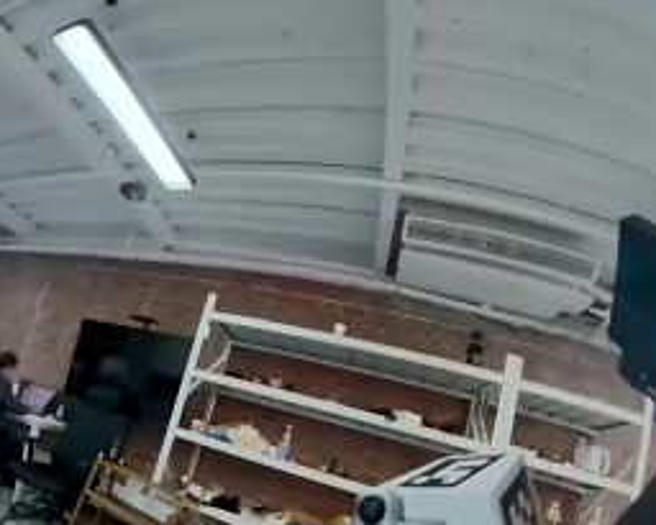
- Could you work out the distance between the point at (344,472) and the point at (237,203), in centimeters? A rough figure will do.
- Just about 212 cm.
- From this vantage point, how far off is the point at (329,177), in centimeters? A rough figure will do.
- 230 cm from the camera.
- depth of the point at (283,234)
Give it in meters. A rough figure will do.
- Maybe 3.28 m.
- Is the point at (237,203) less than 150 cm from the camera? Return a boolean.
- false
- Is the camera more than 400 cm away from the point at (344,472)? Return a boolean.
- false
